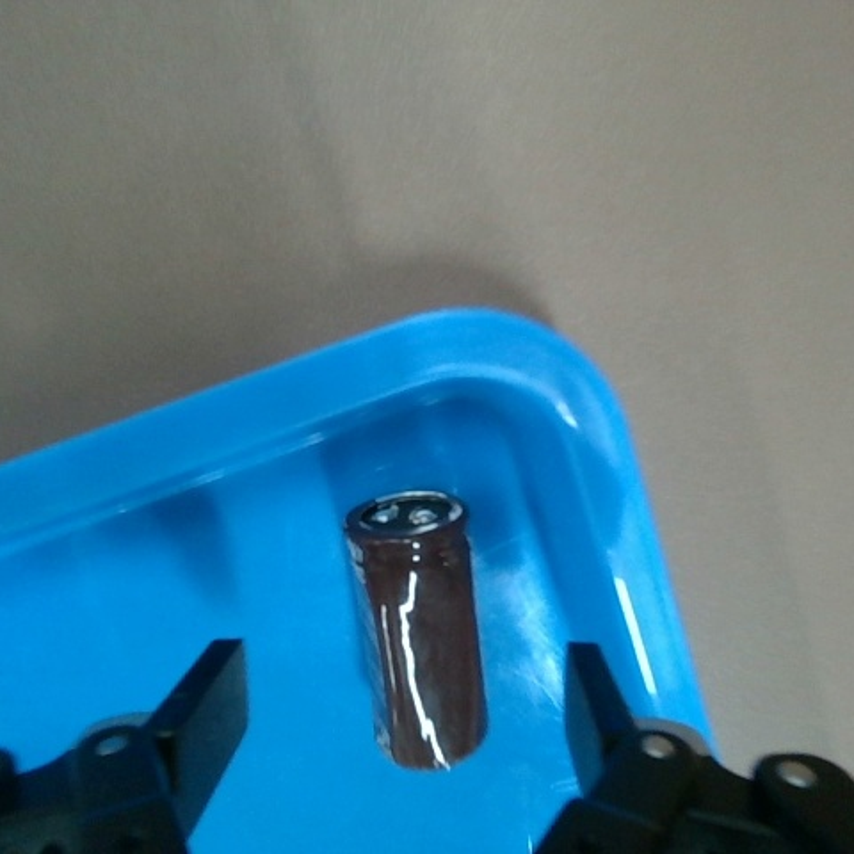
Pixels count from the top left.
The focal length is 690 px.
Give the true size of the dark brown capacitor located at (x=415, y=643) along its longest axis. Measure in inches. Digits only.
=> 2.7
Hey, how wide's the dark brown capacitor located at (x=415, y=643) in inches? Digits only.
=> 0.9
